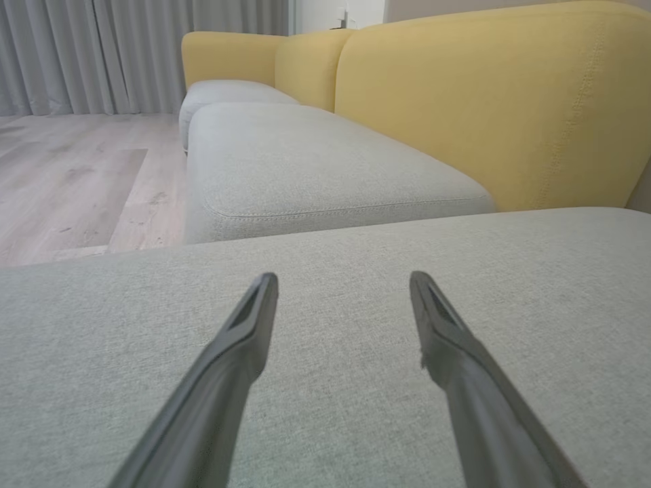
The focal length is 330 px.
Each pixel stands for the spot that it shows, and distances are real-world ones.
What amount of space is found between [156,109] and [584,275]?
3585 mm

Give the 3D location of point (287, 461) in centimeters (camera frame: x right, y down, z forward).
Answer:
(-1.6, 9.1, 13.4)

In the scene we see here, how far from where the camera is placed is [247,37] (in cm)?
245.5

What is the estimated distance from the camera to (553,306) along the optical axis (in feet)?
0.750

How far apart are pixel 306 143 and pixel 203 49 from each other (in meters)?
2.270

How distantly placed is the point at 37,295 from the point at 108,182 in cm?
148.4

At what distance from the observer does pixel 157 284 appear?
25.0 centimetres

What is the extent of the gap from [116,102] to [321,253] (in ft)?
11.446

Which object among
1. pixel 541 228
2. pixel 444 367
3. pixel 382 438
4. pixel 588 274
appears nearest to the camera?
pixel 444 367

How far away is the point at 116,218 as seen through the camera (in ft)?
3.875

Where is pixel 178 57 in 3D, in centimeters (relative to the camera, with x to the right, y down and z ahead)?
(-129.3, -165.1, 300.8)

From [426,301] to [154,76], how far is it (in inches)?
142.60

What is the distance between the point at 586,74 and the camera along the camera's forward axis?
0.513 m

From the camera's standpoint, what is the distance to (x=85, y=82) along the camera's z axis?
9.331ft

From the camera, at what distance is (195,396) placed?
62 mm

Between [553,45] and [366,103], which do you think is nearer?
[553,45]

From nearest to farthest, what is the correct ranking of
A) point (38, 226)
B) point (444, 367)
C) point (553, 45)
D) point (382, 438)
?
point (444, 367) → point (382, 438) → point (553, 45) → point (38, 226)

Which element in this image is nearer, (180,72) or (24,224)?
(24,224)

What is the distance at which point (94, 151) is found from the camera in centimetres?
190.5

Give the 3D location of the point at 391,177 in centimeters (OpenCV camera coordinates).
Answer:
(11.8, -11.8, 59.0)

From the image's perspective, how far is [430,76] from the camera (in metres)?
0.853

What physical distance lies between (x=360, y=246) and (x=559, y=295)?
0.554 ft

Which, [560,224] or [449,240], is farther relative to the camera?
[560,224]
